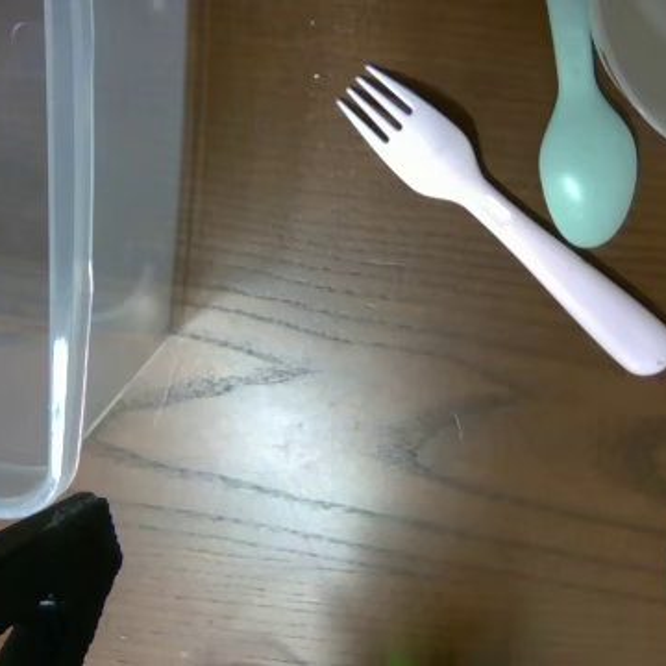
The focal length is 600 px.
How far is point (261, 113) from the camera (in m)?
0.216
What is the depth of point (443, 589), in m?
0.280
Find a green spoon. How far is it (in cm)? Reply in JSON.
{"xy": [589, 150], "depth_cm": 20.6}
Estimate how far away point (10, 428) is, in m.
0.263
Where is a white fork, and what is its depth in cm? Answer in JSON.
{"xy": [424, 148], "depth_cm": 20.7}
